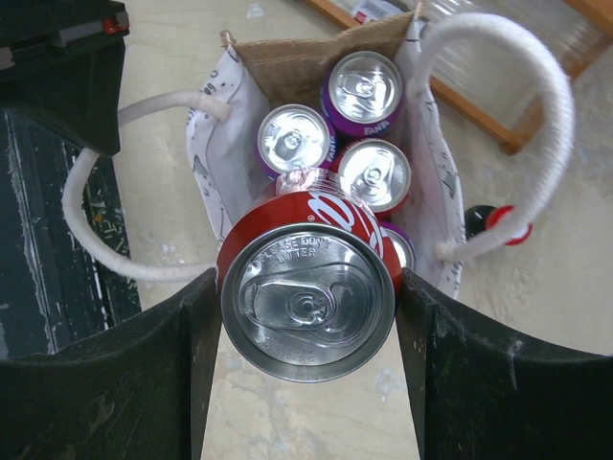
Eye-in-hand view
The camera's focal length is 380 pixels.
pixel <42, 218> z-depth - 40.0 centimeters
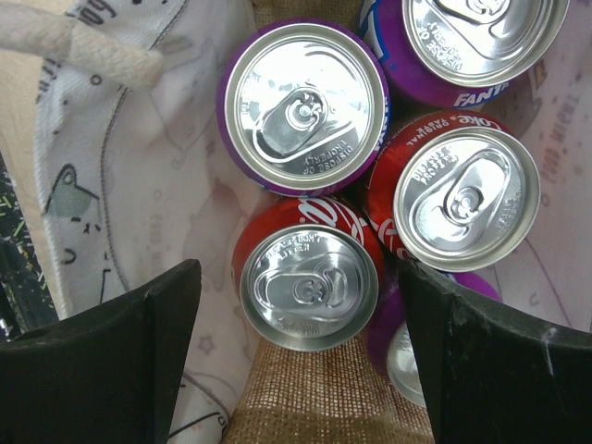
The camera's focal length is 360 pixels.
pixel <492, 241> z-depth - 13.8 centimeters
